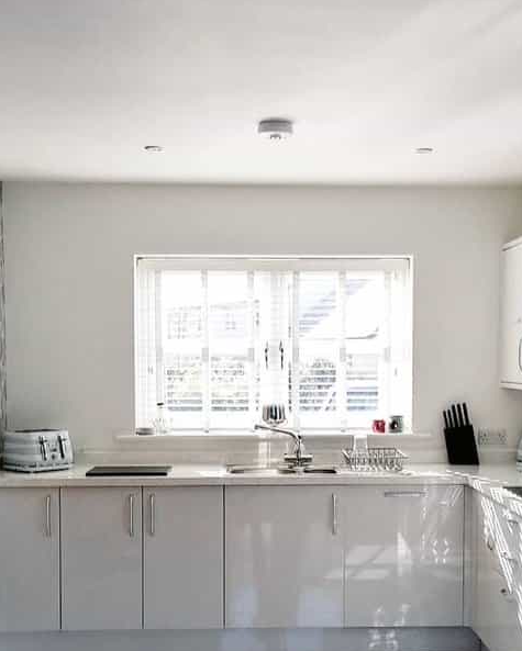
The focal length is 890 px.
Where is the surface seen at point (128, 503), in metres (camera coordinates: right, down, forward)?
(-0.64, 0.86, 4.25)

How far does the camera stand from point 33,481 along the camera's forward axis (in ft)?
13.9

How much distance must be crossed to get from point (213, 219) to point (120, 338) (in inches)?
33.1

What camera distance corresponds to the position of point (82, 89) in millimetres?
3280

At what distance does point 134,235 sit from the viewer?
503cm

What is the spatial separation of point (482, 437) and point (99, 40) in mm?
3126

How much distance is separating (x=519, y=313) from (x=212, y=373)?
5.60ft

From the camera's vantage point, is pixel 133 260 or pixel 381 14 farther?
pixel 133 260

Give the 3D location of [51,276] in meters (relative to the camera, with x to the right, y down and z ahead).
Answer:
(-1.15, -0.26, 5.01)

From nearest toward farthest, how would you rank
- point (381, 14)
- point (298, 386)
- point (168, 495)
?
1. point (381, 14)
2. point (168, 495)
3. point (298, 386)

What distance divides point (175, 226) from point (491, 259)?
1775mm

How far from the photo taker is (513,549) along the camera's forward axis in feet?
11.6

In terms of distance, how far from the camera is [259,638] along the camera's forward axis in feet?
14.3

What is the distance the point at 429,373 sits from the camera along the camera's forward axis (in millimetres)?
4979

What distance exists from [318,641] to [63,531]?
1.38 metres

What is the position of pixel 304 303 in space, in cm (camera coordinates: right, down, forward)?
(25, -12, 508)

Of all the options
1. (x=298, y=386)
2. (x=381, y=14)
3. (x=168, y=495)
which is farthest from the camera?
(x=298, y=386)

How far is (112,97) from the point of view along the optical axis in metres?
3.37

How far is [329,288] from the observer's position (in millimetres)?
5087

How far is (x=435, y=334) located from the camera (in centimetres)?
499

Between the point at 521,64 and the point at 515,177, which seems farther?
the point at 515,177

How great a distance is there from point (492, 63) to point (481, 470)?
2.30 m
